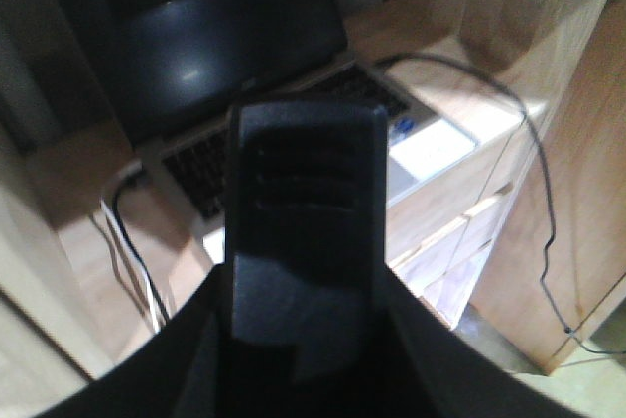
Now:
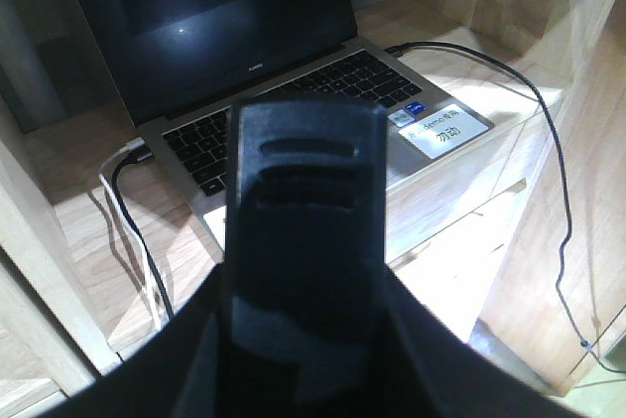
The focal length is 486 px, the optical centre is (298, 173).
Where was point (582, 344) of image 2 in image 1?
[565, 330]
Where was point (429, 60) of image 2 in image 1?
[416, 73]
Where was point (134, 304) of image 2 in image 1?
[139, 330]
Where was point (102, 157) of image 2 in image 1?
[102, 180]
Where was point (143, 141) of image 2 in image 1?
[141, 163]
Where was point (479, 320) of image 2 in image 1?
[469, 304]
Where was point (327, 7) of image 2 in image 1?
[318, 20]
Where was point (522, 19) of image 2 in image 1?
[508, 30]
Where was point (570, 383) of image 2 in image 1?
[555, 363]
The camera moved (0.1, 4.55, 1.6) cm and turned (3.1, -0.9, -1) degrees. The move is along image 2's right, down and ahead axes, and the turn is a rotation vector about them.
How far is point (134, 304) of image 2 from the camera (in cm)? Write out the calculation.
Same point in image 1: (139, 330)
Lens distortion: small
With the camera's turn undone = (139, 330) rotated by (-3.1, 0.9, 1) degrees = (141, 356)
Parallax in y = 356 - 304 = 52 px
Pixels from centre = 356 - 173 = 183 px
Depth = (focal length · move down - pixels from centre · move ahead) / parallax = (486 · 4.55 - 183 · 1.6) / 52 = (2211.3 - 292.8) / 52 = 1918.5 / 52 = 36.9 cm
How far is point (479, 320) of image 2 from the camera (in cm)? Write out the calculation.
Same point in image 1: (469, 304)
Lens distortion: small
With the camera's turn undone = (469, 304) rotated by (-3.1, 0.9, 1) degrees = (478, 337)
Parallax in y = 337 - 320 = 17 px
Pixels from centre = 337 - 173 = 164 px
Depth = (focal length · move down - pixels from centre · move ahead) / parallax = (486 · 4.55 - 164 · 1.6) / 17 = (2211.3 - 262.4) / 17 = 1948.9 / 17 = 114.6 cm
